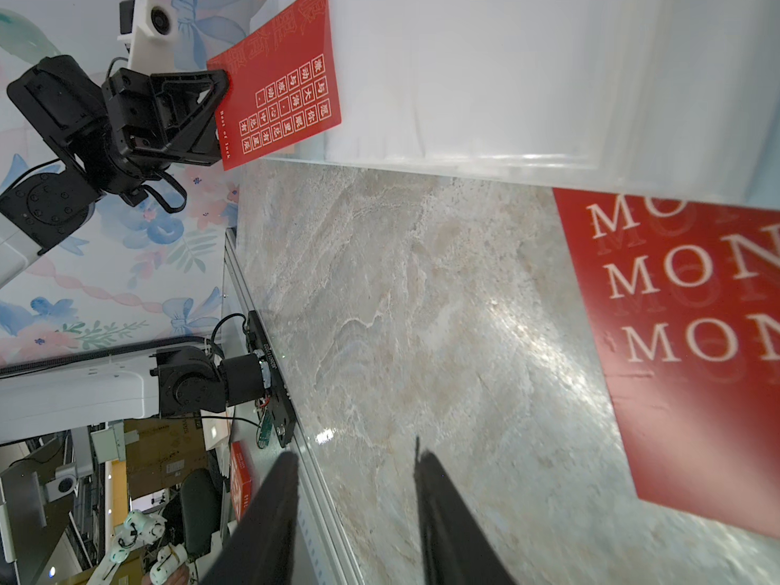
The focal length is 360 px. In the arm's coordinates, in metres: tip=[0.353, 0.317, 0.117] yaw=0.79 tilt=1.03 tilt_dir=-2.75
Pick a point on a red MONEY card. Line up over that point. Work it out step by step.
Red MONEY card: pixel (281, 103)
Spot straight below the gripper: (571, 379)
Gap right in the image ≈ -0.212 m
Gap up in the image ≈ 0.147 m
Image right, in the arm's axes = (cos(yaw), sin(yaw)) = (cos(0.79), sin(0.79)) = (0.704, 0.710)
Image up, in the arm's axes = (-sin(yaw), cos(yaw)) = (-0.710, 0.704)
Move = gap right × image right + gap up × image up = -0.212 × (0.704, 0.710) + 0.147 × (-0.710, 0.704) = (-0.254, -0.047) m
Goal = tip + move = (0.353, 0.317) + (-0.254, -0.047) = (0.099, 0.270) m
Distance to move = √((-0.254)² + (-0.047)²) = 0.258 m
Lined up before moving (within 0.02 m)? 0.258 ≥ 0.02, so no
